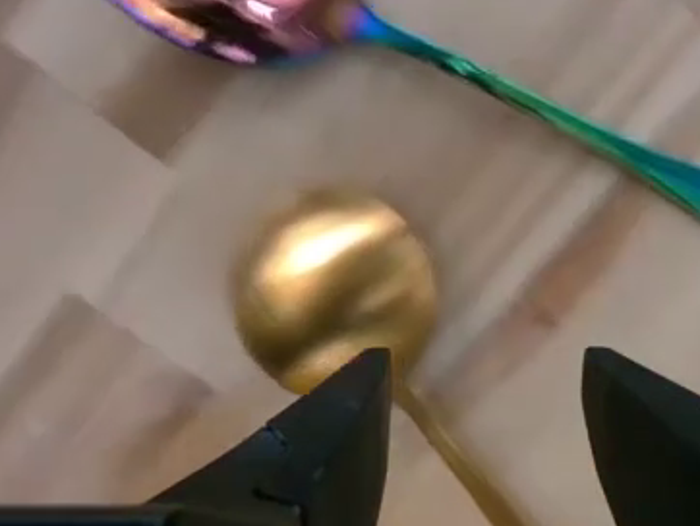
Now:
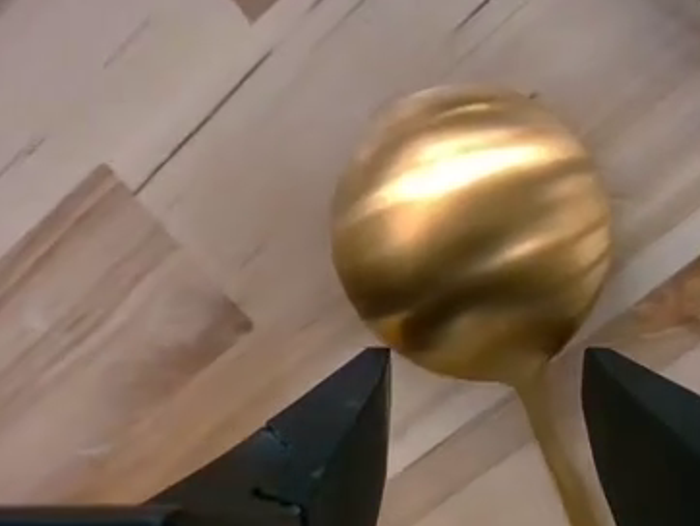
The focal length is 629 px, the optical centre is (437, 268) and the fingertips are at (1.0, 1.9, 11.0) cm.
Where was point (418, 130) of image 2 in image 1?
[286, 224]
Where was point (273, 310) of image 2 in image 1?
[227, 376]
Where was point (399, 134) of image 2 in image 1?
[273, 229]
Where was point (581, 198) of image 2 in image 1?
[412, 252]
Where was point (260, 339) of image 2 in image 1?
[220, 400]
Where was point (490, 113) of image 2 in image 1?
[335, 202]
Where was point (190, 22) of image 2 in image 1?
[112, 173]
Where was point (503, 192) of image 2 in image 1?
[358, 258]
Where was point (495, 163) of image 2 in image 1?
[347, 238]
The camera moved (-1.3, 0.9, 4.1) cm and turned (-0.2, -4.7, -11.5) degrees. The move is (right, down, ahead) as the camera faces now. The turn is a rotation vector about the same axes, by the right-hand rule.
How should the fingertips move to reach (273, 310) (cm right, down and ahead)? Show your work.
In image 1: (227, 376)
Lens distortion: small
Corrected for the turn = (227, 376) rotated by (0.2, 4.7, 11.5) degrees = (266, 333)
Parallax in y = 333 − 310 = 23 px
Pixels from centre = 333 − 268 = 65 px
Depth = (focal length × move down − pixels from centre × move ahead) / parallax = (629 × 0.9 − 65 × 4.1) / 23 = (566.1 − 266.5) / 23 = 299.6 / 23 = 13.0 cm
Right of the camera = (x − centre x) × depth / focal length = (273 − 437) × 13.0 / 629 = -3.4 cm
Down from the camera = (y − centre y) × depth / focal length = (310 − 268) × 13.0 / 629 = 0.9 cm
Offset = (right, down, depth) − fingertips = (-3.4, 0.9, 13.0) − (1.0, 1.9, 11.0) = (-4.4, -1.0, 2.0) cm
Would closing now pinch that exact spot? no
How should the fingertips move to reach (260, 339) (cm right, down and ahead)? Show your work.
In image 1: (220, 400)
Lens distortion: small
Corrected for the turn = (220, 400) rotated by (0.2, 4.7, 11.5) degrees = (255, 355)
Parallax in y = 355 − 339 = 16 px
Pixels from centre = 355 − 268 = 87 px
Depth = (focal length × move down − pixels from centre × move ahead) / parallax = (629 × 0.9 − 87 × 4.1) / 16 = (566.1 − 356.7) / 16 = 209.4 / 16 = 13.1 cm
Right of the camera = (x − centre x) × depth / focal length = (260 − 437) × 13.1 / 629 = -3.7 cm
Down from the camera = (y − centre y) × depth / focal length = (339 − 268) × 13.1 / 629 = 1.5 cm
Offset = (right, down, depth) − fingertips = (-3.7, 1.5, 13.1) − (1.0, 1.9, 11.0) = (-4.7, -0.4, 2.1) cm
Would closing now pinch that exact spot? no
